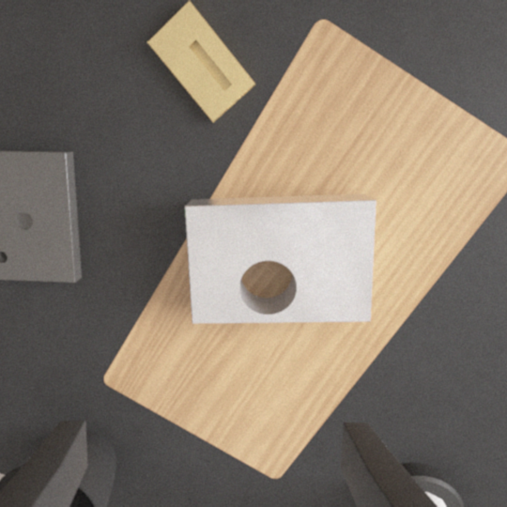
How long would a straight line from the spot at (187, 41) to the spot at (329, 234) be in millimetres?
183
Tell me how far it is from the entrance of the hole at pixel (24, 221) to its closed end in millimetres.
3
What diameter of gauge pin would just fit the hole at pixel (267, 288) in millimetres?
45
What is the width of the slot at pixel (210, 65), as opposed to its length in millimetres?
8
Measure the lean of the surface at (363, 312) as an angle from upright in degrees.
90
